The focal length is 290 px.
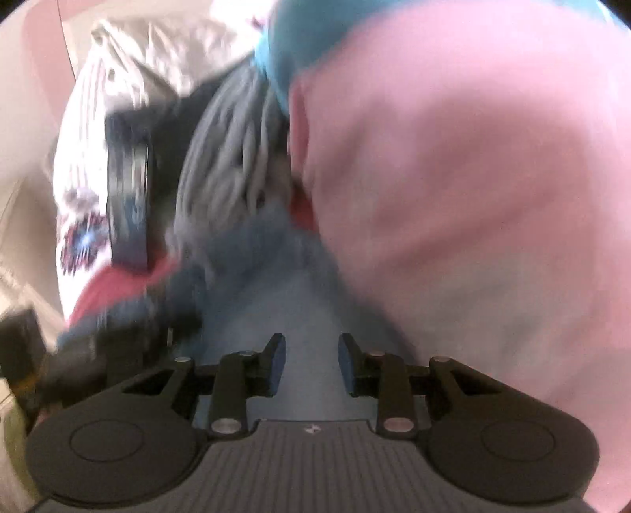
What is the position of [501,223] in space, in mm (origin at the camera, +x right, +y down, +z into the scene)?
(78, -18, 103)

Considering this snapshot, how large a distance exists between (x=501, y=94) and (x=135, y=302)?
1.031 ft

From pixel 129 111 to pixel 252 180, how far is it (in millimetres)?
181

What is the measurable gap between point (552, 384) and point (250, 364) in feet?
0.441

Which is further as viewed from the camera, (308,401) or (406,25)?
(308,401)

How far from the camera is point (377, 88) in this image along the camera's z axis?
12.5 cm

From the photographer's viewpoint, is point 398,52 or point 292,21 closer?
point 398,52

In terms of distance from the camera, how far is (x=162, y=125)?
0.876ft

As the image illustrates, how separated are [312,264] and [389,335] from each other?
0.099 m

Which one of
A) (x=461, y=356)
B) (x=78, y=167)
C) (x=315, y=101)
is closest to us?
(x=461, y=356)

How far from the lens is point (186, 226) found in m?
0.279

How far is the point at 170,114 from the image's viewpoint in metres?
0.271

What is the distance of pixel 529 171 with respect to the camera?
3.51 inches

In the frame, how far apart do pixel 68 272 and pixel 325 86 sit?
1.302 feet

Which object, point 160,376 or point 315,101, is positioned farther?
point 315,101

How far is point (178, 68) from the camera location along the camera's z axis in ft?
1.009

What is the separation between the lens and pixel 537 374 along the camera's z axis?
10.1 centimetres

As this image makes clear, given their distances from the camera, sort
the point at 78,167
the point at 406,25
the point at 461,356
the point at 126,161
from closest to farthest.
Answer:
the point at 406,25, the point at 461,356, the point at 126,161, the point at 78,167

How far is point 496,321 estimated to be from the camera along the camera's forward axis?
0.117 metres

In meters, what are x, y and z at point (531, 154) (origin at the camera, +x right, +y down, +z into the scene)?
(0.087, -0.045, 0.087)

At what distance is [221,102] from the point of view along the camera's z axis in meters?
0.289

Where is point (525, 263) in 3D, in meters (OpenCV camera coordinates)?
(0.089, -0.001, 0.101)

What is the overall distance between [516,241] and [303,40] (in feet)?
0.564
